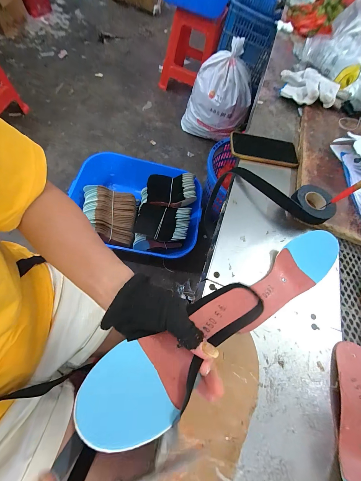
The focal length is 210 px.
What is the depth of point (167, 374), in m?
0.194
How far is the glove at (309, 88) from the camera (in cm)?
60.2
